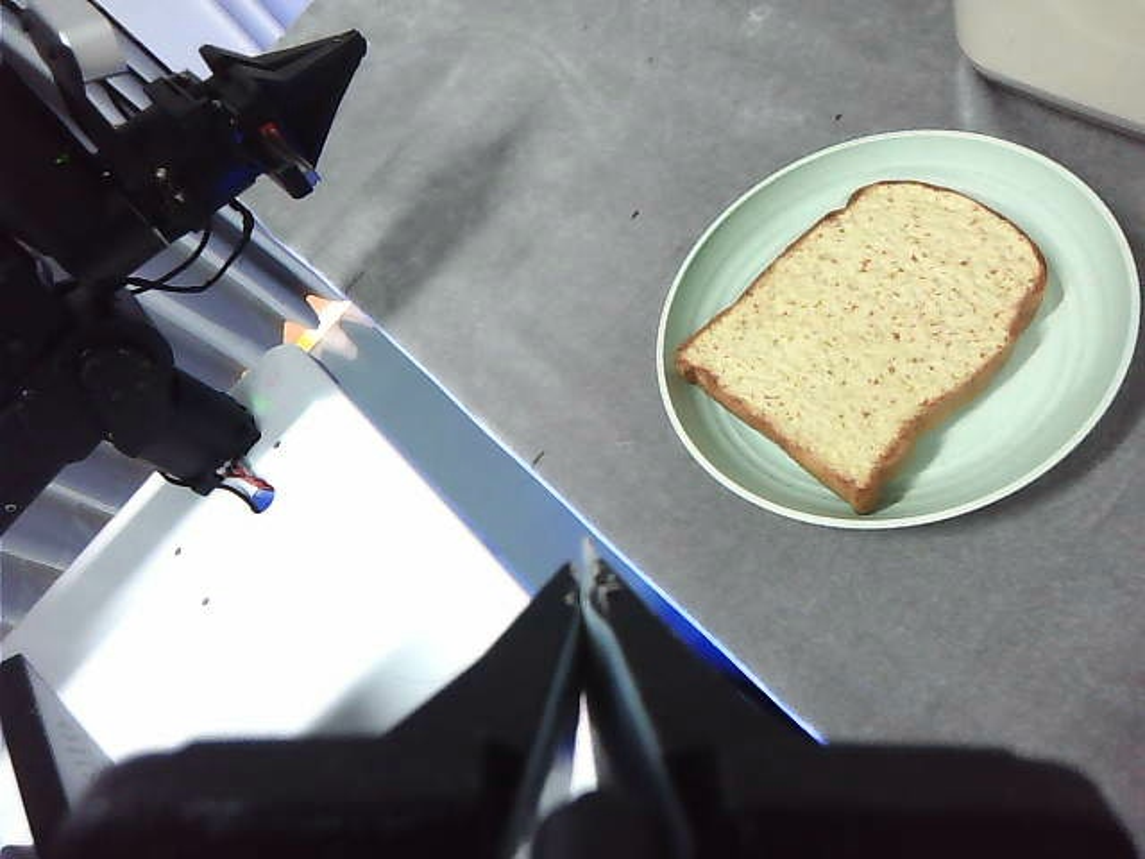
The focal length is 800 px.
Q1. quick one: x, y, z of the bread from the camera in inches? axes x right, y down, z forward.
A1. (5.4, -2.1, 14.0)

